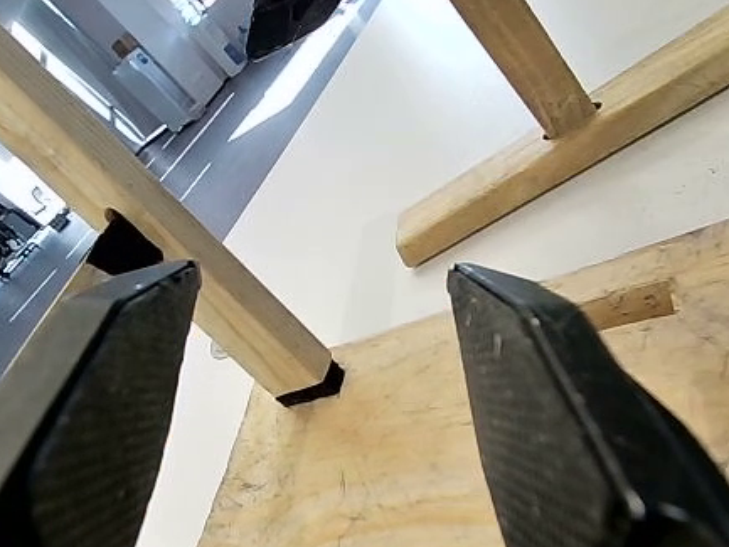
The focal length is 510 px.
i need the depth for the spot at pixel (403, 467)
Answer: Looks like 191 millimeters.
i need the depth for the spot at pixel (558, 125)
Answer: Looks like 256 millimeters.
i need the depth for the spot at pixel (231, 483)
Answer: Looks like 244 millimeters.
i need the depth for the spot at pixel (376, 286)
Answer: Looks like 320 millimeters.
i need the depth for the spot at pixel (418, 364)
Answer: Looks like 218 millimeters.
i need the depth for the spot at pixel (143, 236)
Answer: Looks like 210 millimeters.
